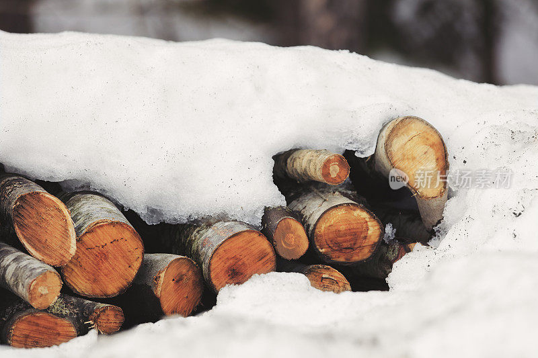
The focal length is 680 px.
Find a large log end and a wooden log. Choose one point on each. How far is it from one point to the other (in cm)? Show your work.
Large log end: pixel (105, 260), depth ≈ 110.9 cm
Wooden log: pixel (222, 250), depth ≈ 115.2 cm
Difference across the image ≈ 18.7 cm
Depth difference = 115.2 - 110.9 = 4.3 cm
Total distance = sqrt(difference across the image^2 + depth difference^2) = sqrt(18.7^2 + 4.3^2) = 19.2 cm
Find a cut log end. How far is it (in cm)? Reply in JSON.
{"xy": [418, 155], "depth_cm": 124.4}
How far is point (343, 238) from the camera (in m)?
1.224
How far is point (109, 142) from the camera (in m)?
1.199
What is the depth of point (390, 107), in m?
1.333
